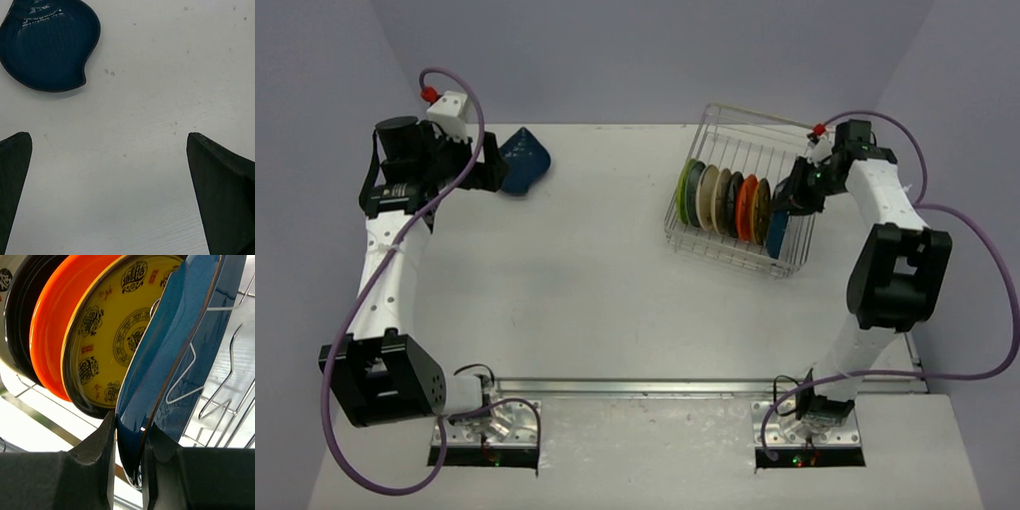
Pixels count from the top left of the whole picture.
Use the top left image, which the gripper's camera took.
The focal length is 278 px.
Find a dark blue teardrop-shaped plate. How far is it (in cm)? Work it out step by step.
Position in the image: (47, 41)
Opposite edges: (6, 17), (88, 57)
Size in the image = sqrt((88 - 6)^2 + (57 - 17)^2) = 91 px
Physical size ≈ 14.0 cm
Distance = focal length * physical size / size in the image = 278 * 14.0 / 91 = 42.8 cm
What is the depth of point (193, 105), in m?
0.443
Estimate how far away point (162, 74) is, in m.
0.453
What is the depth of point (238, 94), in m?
0.452
